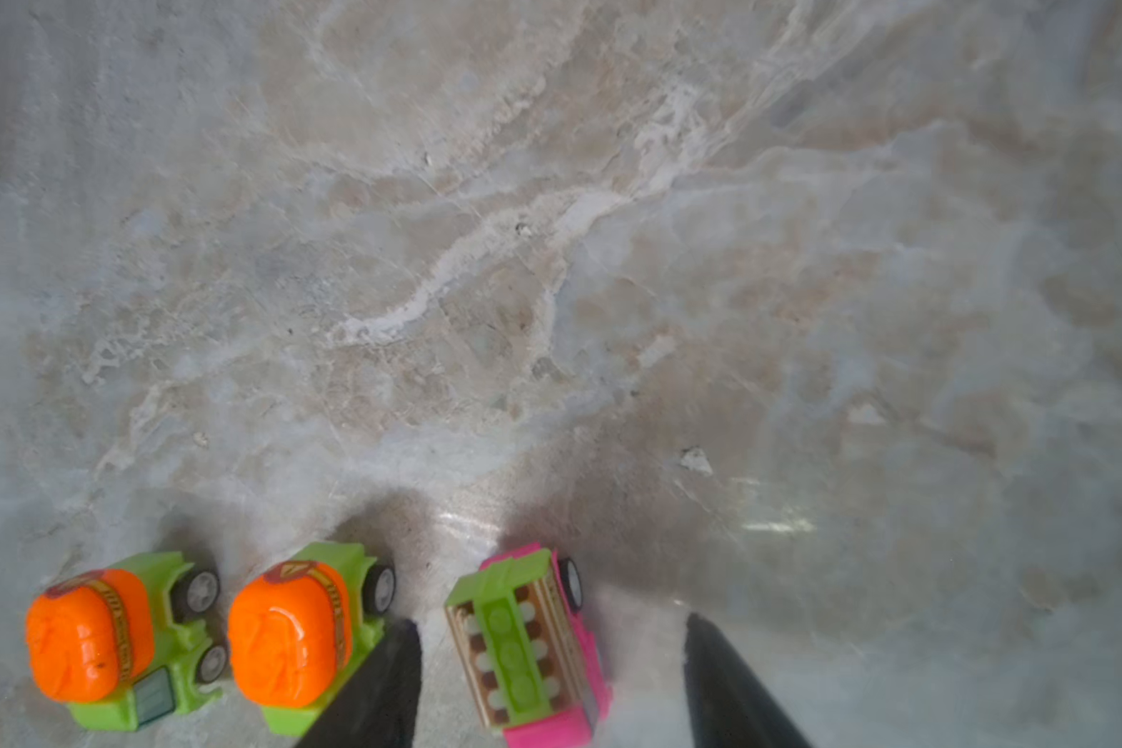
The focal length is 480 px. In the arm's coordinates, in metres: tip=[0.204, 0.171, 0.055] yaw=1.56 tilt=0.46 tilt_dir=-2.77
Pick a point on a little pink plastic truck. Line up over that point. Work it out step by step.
Little pink plastic truck: pixel (526, 658)
Where the gripper would land: (557, 609)
Offset right in the image ≈ -0.007 m
Offset up in the image ≈ -0.010 m
Image right, in the arm's axes = (cos(yaw), sin(yaw)) = (cos(1.56), sin(1.56)) = (0.011, 1.000)
Image up, in the arm's axes = (-sin(yaw), cos(yaw)) = (-1.000, 0.011)
Move = offset right × image right + offset up × image up = -0.007 × (0.011, 1.000) + (-0.010) × (-1.000, 0.011) = (0.010, -0.007) m
Target = tip + move = (0.204, 0.171) + (0.010, -0.007) = (0.214, 0.164) m
Length of the move = √(0.010² + (-0.007)²) = 0.012 m
Lined up to begin with (within 0.02 m)? 0.012 < 0.02, so yes
